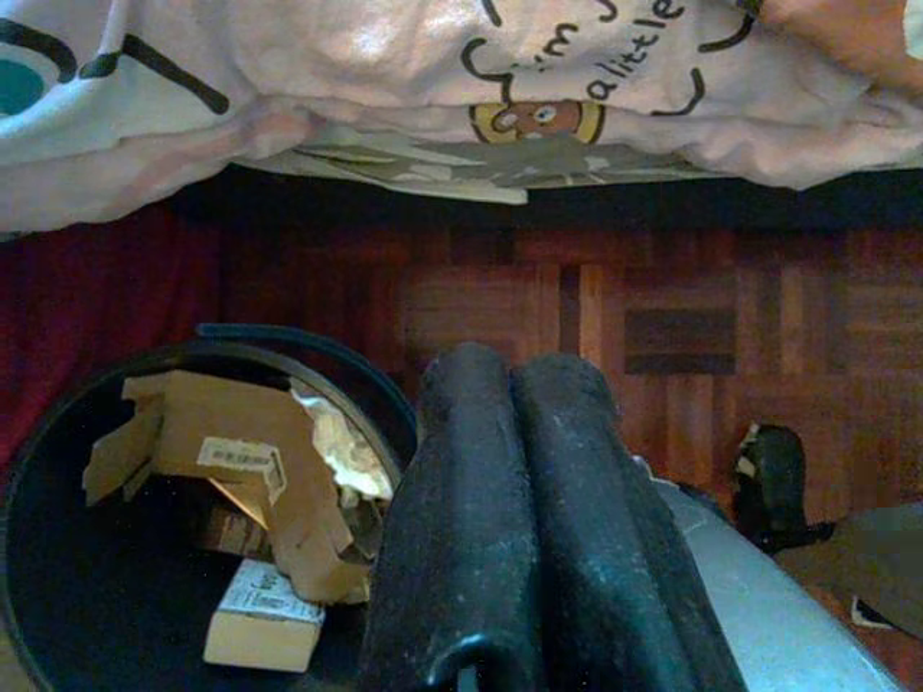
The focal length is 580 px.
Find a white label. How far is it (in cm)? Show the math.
Pixel: (238, 454)
Edges: (204, 438), (286, 482)
Size in pixels = √((286 − 204)² + (482 − 438)²) = 93 px
True size ≈ 7.9 cm
Depth = focal length × true size / size in pixels = 580 × 7.9 / 93 = 49.3 cm
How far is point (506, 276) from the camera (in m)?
0.699
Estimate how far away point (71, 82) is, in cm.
28.1
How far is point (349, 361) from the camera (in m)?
0.474
